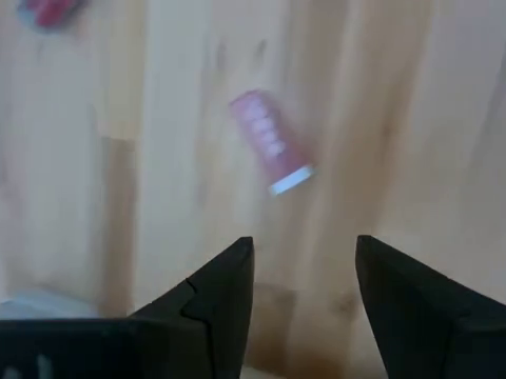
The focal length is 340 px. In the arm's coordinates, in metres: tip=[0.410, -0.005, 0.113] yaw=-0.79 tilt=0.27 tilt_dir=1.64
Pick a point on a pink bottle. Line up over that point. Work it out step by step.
Pink bottle: pixel (270, 142)
Where the gripper would land: (327, 191)
Error right in the picture ≈ -0.038 m
Error up in the picture ≈ 0.032 m
Picture right, in the arm's axes = (cos(yaw), sin(yaw)) = (cos(-0.79), sin(-0.79)) = (0.704, -0.710)
Picture up, in the arm's axes = (-sin(yaw), cos(yaw)) = (0.710, 0.704)
Move = error right · picture right + error up · picture up = -0.038 · (0.704, -0.710) + 0.032 · (0.710, 0.704) = (-0.004, 0.050) m
New position = tip + move = (0.410, -0.005) + (-0.004, 0.050) = (0.406, 0.045) m
Length of the move = √((-0.004)² + 0.050²) = 0.050 m
Lined up before moving (within 0.02 m)? 0.050 ≥ 0.02, so no
